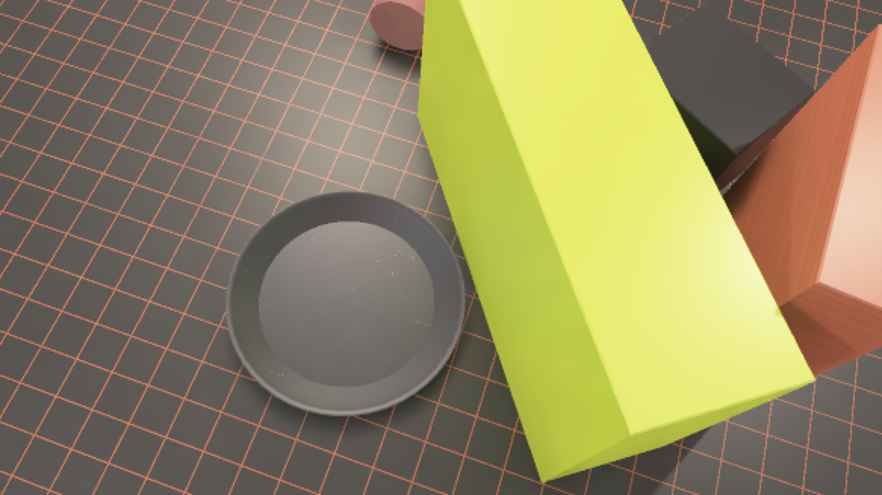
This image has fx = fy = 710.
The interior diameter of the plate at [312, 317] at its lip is 0.14 metres.
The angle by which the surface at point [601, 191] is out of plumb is 90°.
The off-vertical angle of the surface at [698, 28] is 90°.
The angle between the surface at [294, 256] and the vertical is 90°.
